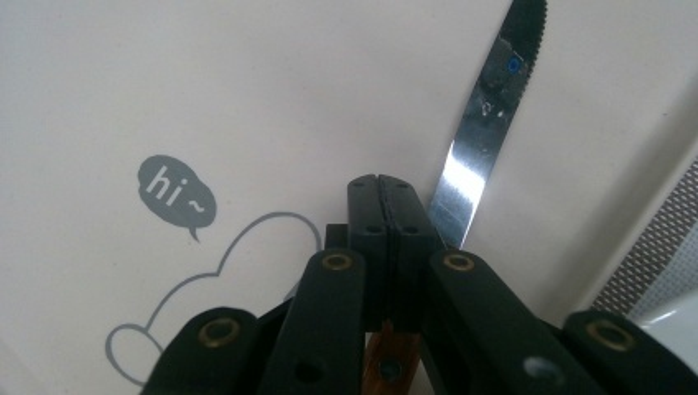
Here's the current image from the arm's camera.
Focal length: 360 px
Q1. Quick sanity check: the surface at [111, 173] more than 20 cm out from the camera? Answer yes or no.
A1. no

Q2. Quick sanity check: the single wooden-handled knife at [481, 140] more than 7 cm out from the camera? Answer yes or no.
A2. yes

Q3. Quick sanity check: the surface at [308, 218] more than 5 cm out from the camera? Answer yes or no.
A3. yes

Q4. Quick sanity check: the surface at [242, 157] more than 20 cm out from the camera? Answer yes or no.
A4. no

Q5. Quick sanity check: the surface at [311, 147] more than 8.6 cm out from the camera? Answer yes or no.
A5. yes

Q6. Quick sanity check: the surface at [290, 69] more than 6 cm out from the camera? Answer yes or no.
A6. yes

